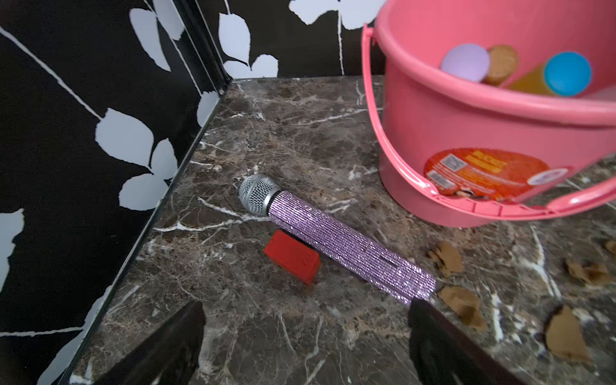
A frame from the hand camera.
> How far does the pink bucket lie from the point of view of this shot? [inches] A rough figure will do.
6 inches
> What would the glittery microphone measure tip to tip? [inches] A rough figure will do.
9 inches
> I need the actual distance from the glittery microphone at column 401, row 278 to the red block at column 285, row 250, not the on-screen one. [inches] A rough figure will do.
5 inches
